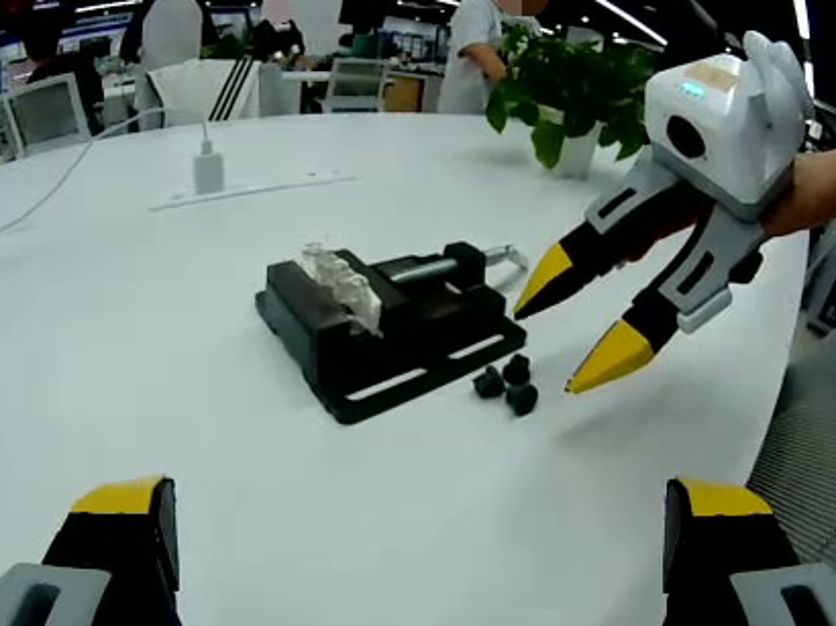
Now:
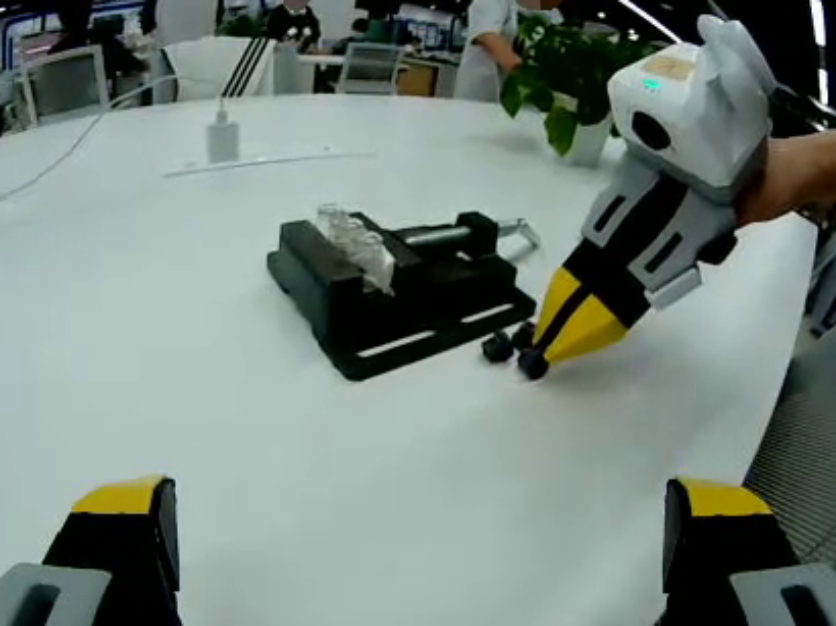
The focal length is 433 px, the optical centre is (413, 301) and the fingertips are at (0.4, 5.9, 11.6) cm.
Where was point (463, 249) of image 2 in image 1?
[451, 281]
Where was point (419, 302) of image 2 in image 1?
[407, 342]
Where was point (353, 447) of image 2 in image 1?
[347, 492]
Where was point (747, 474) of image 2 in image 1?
[748, 479]
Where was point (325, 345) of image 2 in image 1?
[315, 388]
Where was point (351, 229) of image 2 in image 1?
[337, 270]
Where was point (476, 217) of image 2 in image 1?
[462, 247]
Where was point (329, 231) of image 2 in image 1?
[315, 272]
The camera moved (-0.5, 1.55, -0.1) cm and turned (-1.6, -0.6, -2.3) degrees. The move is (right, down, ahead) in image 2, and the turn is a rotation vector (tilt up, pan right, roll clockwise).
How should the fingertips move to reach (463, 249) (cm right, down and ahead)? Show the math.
Match in image 1: (451, 281)
Lens distortion: small
Corrected for the turn = (451, 281) rotated by (1.6, 0.6, 2.3) degrees = (457, 270)
Shift in y = 270 - 249 = 21 px
Pixels from centre = 270 - 301 = -31 px
Depth = (focal length * move down - pixels from centre * move ahead) / shift = (433 * 1.55 - (-31) * (-0.1)) / 21 = (671.15 - 3.1) / 21 = 668.05 / 21 = 31.8 cm
Right of the camera = (x - centre x) * depth / focal length = (463 - 413) * 31.8 / 433 = 3.7 cm
Down from the camera = (y - centre y) * depth / focal length = (249 - 301) * 31.8 / 433 = -3.8 cm
Offset = (right, down, depth) - fingertips = (3.7, -3.8, 31.8) - (0.4, 5.9, 11.6) = (3.3, -9.7, 20.2) cm
Between the fingers? no
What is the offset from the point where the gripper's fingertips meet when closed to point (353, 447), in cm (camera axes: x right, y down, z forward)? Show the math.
Match in image 1: (347, 492)
Lens distortion: too large to triangulate
Depth: about 18.5 cm
Right of the camera: about -2.7 cm
Down from the camera: about 6.6 cm
Offset = (right, down, depth) - fingertips = (-2.7, 6.6, 18.5) - (0.4, 5.9, 11.6) = (-3.1, 0.7, 6.9) cm
Between the fingers? no
